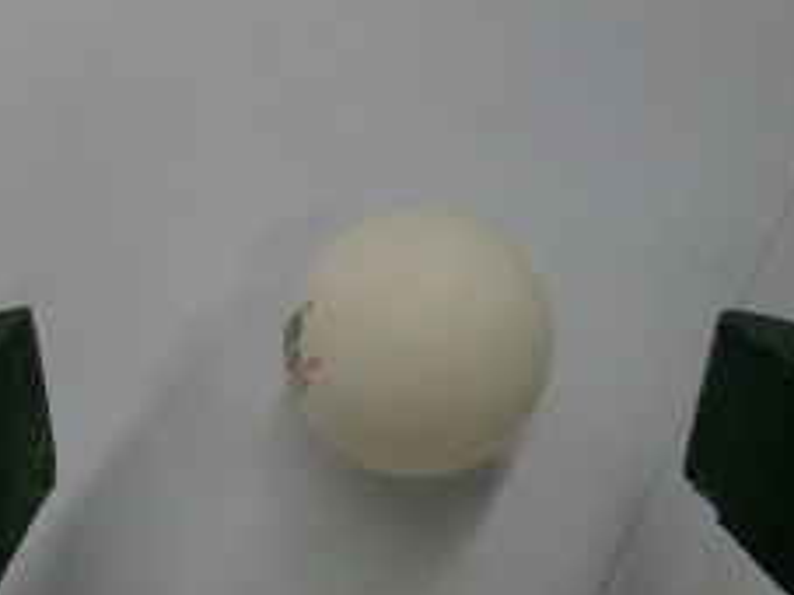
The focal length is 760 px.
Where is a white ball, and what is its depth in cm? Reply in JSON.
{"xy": [421, 316], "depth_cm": 9.8}
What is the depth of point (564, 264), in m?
0.151
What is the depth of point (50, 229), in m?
0.137
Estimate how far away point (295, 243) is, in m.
0.143
